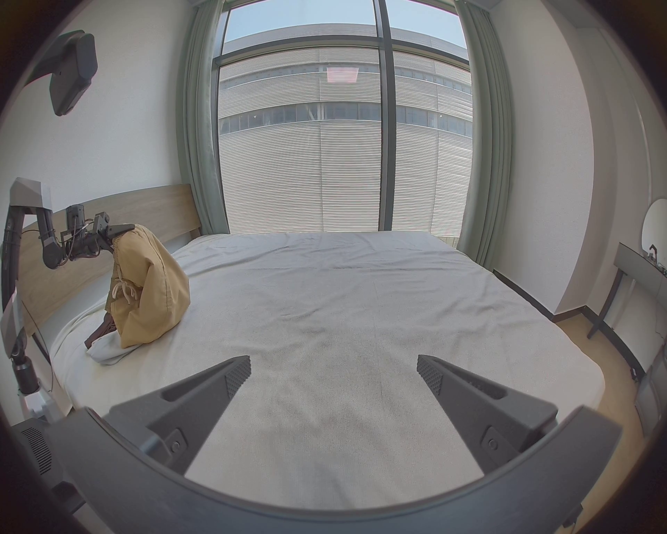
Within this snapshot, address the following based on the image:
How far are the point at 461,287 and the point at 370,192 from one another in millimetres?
1105

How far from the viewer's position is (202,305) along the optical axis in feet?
1.753

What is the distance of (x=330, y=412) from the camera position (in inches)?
10.13

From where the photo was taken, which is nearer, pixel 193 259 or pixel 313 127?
pixel 193 259

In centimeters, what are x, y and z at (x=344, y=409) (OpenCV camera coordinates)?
(2.0, 24.4, 26.0)

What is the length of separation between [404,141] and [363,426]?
1618mm

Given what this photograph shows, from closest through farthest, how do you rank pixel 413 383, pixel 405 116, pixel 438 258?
pixel 413 383 < pixel 438 258 < pixel 405 116

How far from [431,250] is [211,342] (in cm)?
110.1

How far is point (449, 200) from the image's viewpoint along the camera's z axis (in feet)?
4.313

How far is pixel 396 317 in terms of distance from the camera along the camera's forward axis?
47.6cm

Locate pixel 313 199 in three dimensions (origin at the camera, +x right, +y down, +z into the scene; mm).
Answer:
(-165, -573, 1445)

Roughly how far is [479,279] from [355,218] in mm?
1082

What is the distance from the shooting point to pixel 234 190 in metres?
1.392

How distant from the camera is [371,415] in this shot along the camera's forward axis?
24.6 cm

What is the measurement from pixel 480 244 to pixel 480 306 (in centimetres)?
119.7

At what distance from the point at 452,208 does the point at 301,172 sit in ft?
4.343

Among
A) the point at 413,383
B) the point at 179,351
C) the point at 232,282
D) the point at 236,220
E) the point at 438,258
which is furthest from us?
the point at 236,220

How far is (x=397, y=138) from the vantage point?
1.152m

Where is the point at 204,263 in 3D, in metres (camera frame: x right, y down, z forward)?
(-0.698, -0.023, 0.844)

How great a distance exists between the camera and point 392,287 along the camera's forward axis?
62.5 cm

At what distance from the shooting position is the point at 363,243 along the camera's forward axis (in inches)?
43.05

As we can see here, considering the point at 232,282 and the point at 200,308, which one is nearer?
the point at 200,308
